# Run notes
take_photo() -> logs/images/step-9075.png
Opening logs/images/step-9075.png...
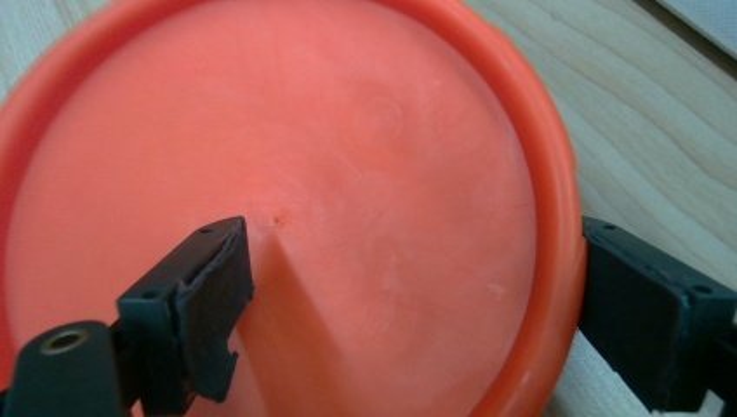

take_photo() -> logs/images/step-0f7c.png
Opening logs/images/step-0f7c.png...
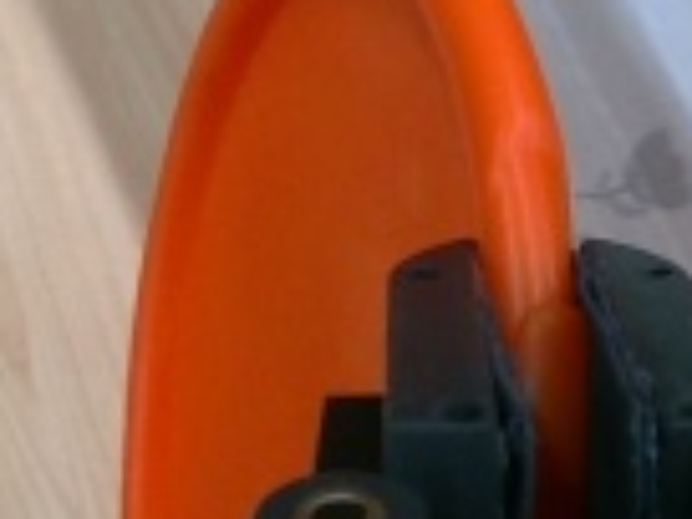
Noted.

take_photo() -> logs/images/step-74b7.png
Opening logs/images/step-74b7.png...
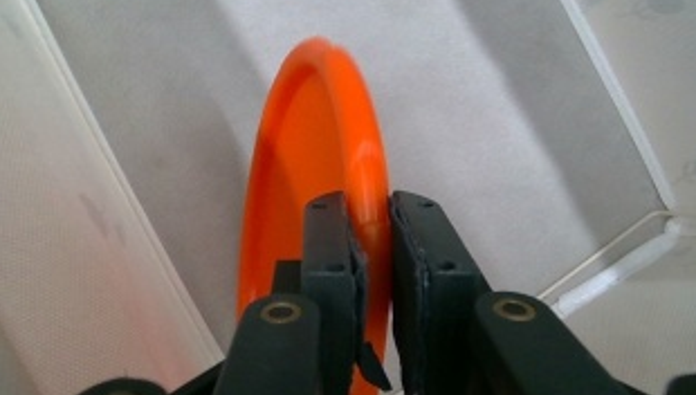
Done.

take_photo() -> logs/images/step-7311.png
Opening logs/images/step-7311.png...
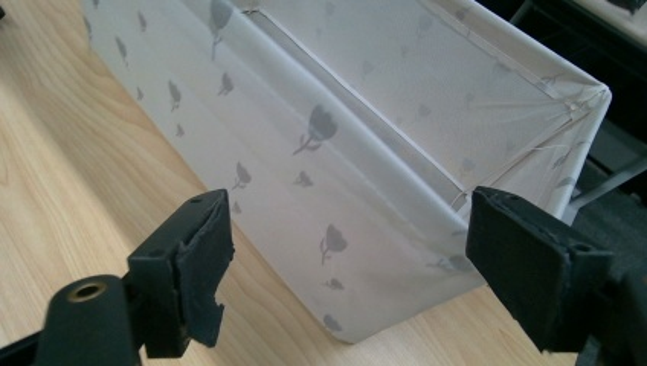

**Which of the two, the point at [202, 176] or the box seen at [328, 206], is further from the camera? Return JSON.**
{"answer": "point at [202, 176]"}

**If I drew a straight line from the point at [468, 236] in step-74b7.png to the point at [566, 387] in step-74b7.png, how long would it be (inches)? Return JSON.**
{"answer_in": 8.7}

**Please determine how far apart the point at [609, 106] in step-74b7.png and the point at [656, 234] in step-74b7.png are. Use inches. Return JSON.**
{"answer_in": 3.2}

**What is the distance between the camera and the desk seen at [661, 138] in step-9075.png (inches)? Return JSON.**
{"answer_in": 4.6}

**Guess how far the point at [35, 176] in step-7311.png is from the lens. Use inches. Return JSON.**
{"answer_in": 11.6}

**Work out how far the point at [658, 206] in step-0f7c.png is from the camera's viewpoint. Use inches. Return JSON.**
{"answer_in": 9.6}

